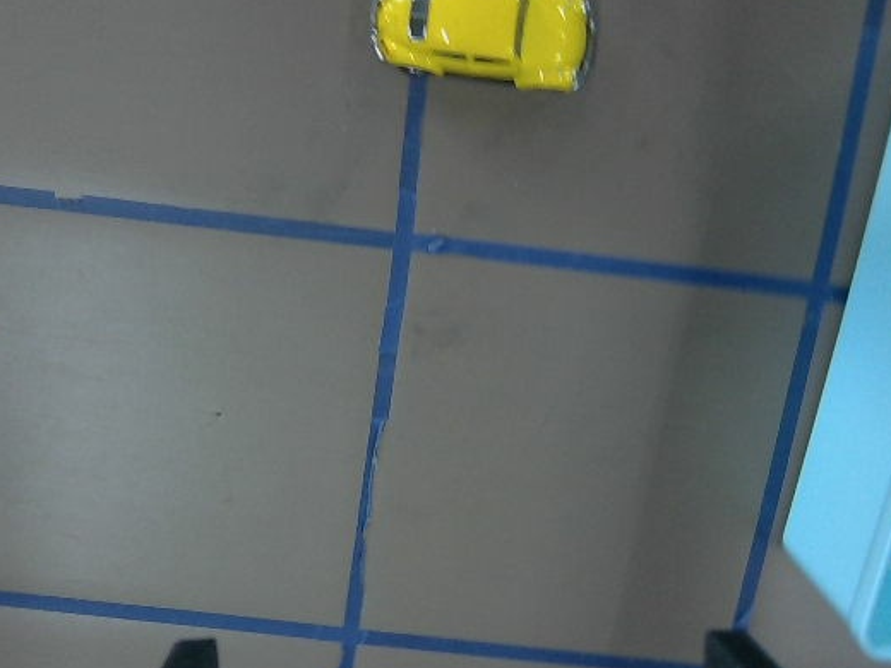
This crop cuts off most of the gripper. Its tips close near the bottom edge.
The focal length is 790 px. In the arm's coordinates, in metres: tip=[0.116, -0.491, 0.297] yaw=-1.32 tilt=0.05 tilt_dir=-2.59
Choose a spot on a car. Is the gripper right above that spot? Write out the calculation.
Car: pixel (441, 23)
Where the gripper would land: (413, 393)
Offset right in the picture ≈ 0.015 m
Offset up in the picture ≈ 0.193 m
Picture right, in the arm's axes = (cos(yaw), sin(yaw)) = (cos(-1.32), sin(-1.32)) = (0.248, -0.969)
Picture up, in the arm's axes = (-sin(yaw), cos(yaw)) = (0.969, 0.248)
Move = offset right × picture right + offset up × picture up = 0.015 × (0.248, -0.969) + 0.193 × (0.969, 0.248) = (0.191, 0.033) m
Target = tip + move = (0.116, -0.491) + (0.191, 0.033) = (0.307, -0.458) m
Length of the move = √(0.191² + 0.033²) = 0.194 m
Lined up (within 0.02 m)? 0.194 ≥ 0.02, so no
